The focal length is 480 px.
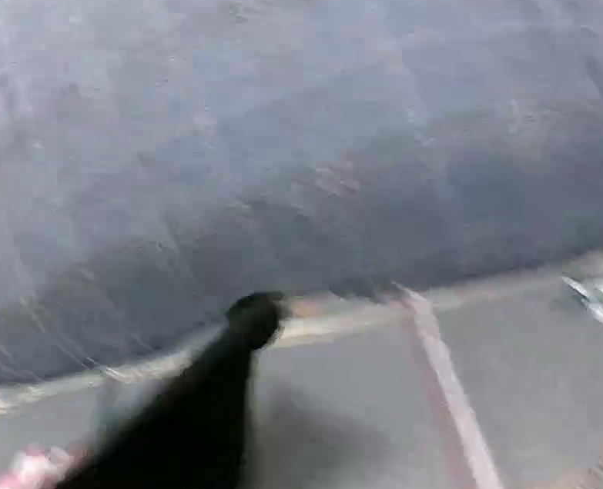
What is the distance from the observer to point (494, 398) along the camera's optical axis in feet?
0.762

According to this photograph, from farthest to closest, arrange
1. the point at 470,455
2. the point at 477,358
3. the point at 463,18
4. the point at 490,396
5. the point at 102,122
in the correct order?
the point at 102,122, the point at 463,18, the point at 477,358, the point at 490,396, the point at 470,455

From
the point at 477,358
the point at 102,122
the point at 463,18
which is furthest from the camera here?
the point at 102,122

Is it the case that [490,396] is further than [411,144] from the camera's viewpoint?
No

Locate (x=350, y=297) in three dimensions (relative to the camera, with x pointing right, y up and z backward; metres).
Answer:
(0.040, -0.042, -0.390)

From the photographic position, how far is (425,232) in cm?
37.6

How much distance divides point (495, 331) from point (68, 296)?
0.371 meters

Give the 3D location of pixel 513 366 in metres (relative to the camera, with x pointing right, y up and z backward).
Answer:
(0.124, -0.061, -0.250)

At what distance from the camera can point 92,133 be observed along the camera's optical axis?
0.389m

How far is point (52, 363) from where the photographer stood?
0.443 meters

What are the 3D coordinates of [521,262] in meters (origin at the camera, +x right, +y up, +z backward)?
(0.186, -0.003, -0.373)

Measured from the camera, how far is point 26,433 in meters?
0.339

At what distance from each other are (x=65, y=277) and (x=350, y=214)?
0.874 ft

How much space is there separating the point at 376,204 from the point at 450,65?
13.1 centimetres

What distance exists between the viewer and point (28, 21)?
1.254ft

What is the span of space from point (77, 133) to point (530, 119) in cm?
37.8

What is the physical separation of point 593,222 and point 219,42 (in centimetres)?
33.4

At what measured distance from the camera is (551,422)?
0.665ft

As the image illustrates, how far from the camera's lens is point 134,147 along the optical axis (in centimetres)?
38.6

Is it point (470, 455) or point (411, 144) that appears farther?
point (411, 144)

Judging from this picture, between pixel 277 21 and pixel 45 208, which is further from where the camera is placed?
pixel 45 208

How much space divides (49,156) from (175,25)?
6.54 inches

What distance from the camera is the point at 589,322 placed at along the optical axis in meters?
0.262
